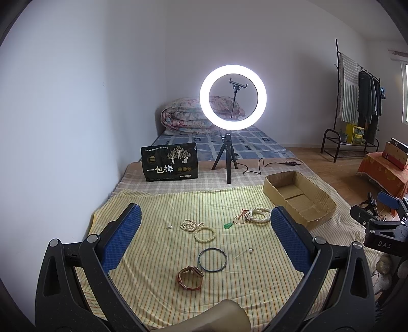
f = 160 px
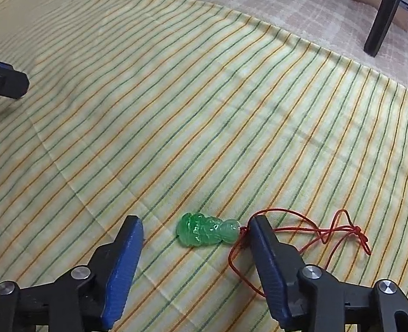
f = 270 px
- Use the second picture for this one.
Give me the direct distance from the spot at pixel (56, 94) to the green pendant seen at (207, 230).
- 0.138 metres
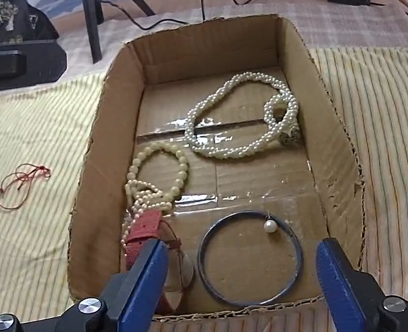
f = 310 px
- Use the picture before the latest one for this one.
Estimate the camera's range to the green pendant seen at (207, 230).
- 0.122 metres
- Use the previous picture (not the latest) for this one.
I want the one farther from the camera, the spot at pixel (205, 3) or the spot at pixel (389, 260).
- the spot at pixel (205, 3)
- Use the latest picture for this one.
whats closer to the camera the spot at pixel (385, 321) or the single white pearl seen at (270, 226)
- the spot at pixel (385, 321)
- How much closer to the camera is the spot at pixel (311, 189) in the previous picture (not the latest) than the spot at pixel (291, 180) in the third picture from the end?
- 0.450 metres
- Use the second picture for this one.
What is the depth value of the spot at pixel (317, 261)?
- 0.117 metres
